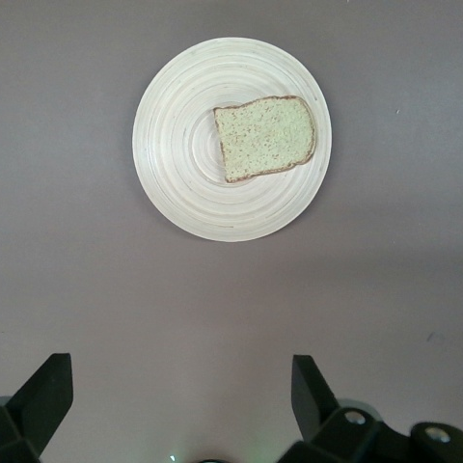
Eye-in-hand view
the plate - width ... 11.9 inches
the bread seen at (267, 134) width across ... 5.6 inches
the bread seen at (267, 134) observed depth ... 22.2 inches
